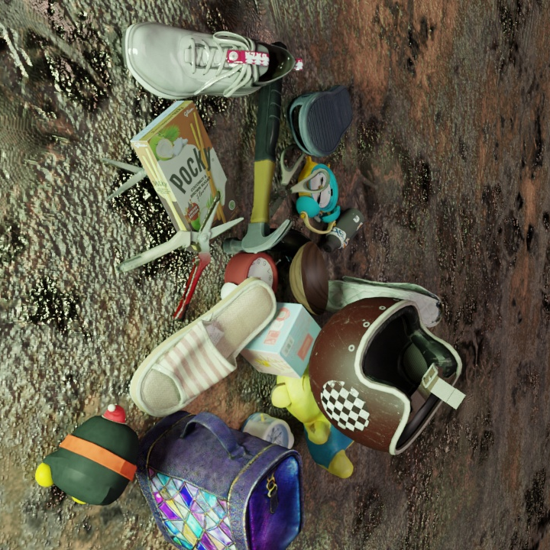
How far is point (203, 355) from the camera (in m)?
0.98
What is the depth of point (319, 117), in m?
1.14
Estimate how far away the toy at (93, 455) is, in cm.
85.7
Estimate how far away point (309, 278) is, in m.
1.11
